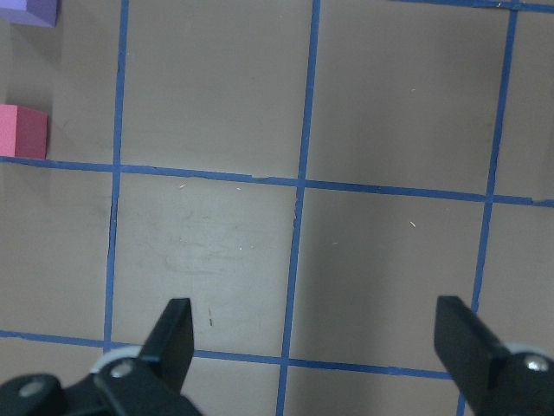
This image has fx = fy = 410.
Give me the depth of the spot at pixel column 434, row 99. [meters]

0.504

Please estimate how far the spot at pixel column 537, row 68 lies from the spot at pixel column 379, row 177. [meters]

0.234

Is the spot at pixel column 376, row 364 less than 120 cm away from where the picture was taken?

yes

